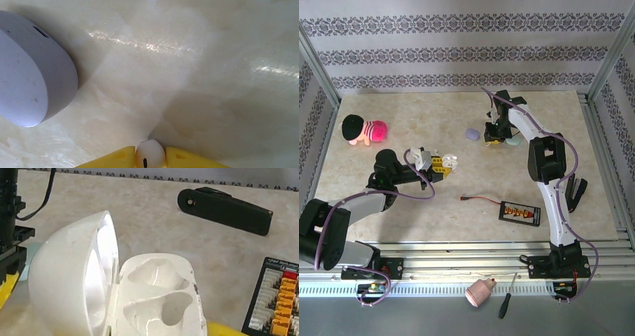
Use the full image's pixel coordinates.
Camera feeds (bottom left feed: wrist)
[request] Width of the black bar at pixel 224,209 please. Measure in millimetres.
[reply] 49 mm
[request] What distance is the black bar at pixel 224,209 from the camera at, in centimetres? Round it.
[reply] Looks like 54 cm.
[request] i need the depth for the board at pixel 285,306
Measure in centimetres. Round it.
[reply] Maybe 35 cm.
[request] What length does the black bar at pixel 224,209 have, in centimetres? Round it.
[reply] I'd guess 16 cm.
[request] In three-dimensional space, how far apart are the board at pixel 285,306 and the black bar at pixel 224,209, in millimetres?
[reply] I'd say 217 mm.
